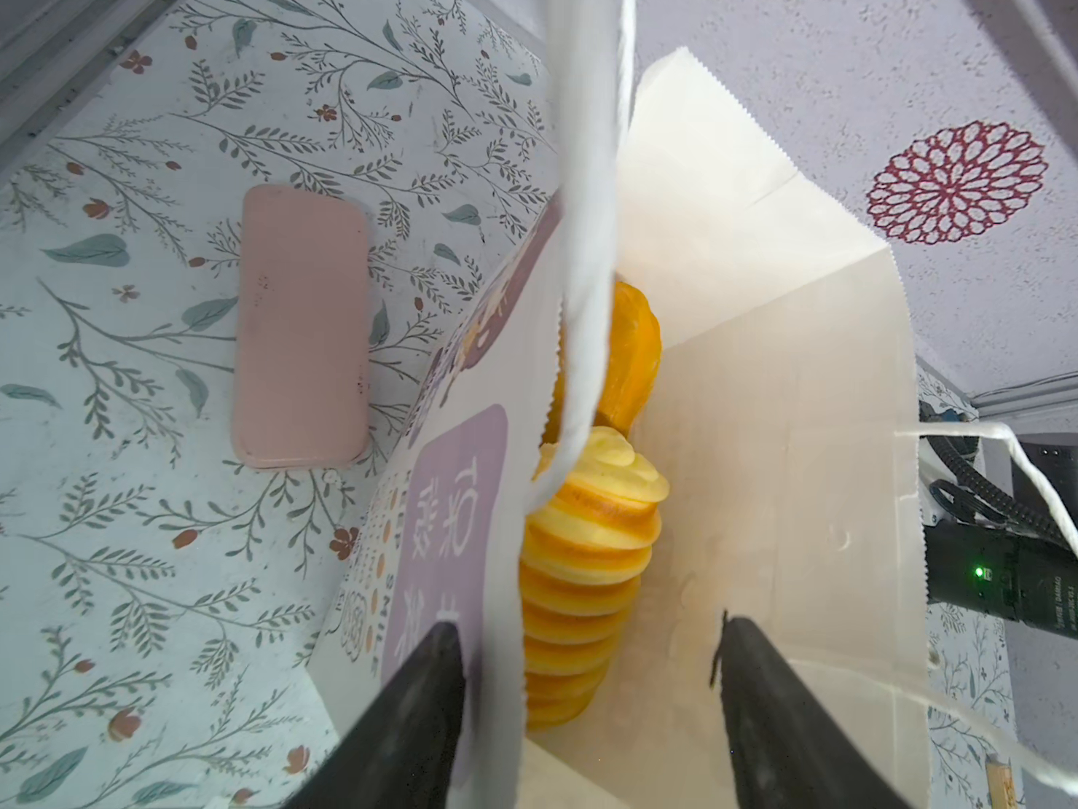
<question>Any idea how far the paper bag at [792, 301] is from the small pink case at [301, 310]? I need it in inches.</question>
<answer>11.0</answer>
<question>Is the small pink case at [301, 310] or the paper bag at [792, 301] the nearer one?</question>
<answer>paper bag</answer>
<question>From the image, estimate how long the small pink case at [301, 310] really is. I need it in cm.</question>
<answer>16.2</answer>
